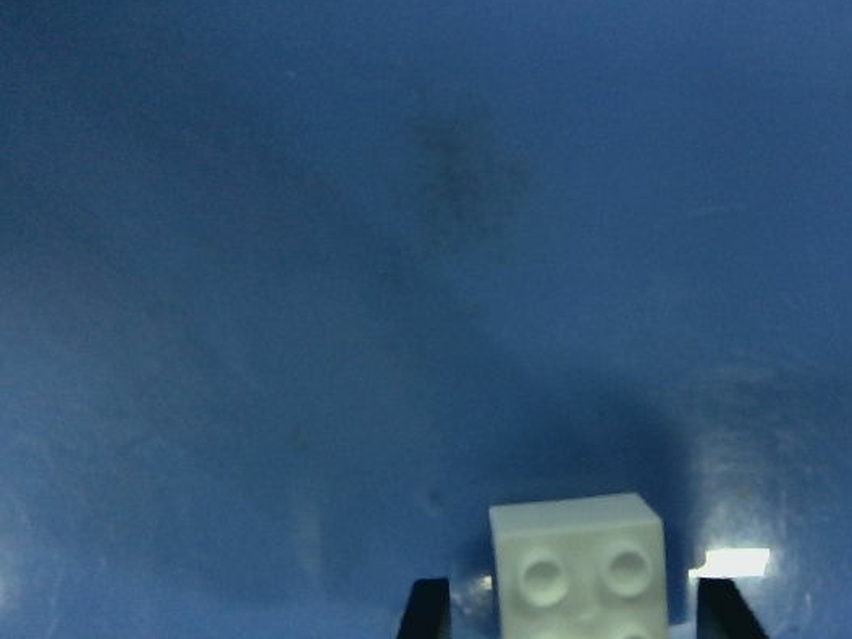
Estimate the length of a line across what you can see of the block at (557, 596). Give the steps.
Real span ≈ 3.3 cm
Edges: (499, 602), (665, 586)
Span in the image = sqrt((665 - 499)^2 + (602 - 586)^2) = 167 px
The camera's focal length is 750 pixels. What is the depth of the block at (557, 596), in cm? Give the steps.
Distance = focal length * real span / span in the image = 750 * 3.3 / 167 = 14.8 cm
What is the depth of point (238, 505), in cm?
15.8
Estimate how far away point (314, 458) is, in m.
0.158
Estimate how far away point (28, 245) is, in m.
0.150
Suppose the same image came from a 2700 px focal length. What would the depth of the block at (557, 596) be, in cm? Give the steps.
Distance = focal length * real span / span in the image = 2700 * 3.3 / 167 = 53.4 cm
